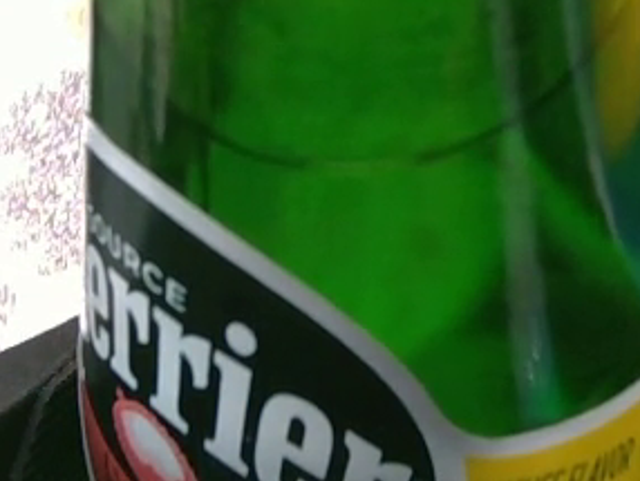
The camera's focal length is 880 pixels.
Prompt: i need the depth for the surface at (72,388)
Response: 9.6 centimeters

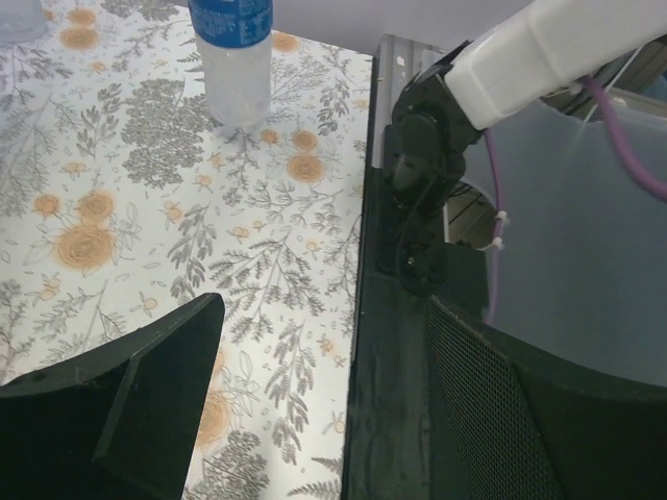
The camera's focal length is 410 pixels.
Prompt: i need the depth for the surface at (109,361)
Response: 8.4 centimeters

